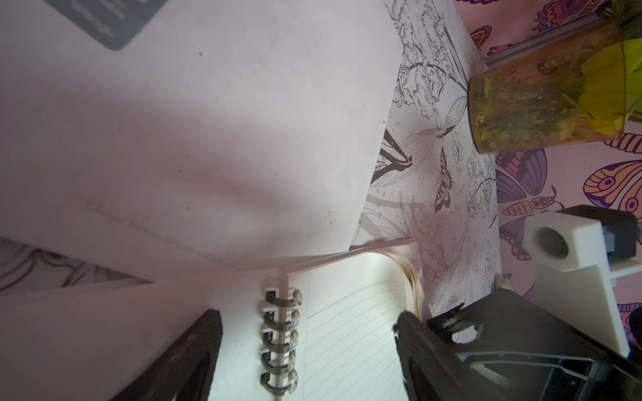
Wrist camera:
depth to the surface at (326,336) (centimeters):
13.9
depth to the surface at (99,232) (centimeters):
7.2
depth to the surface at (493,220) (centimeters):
50.8
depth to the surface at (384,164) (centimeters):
20.5
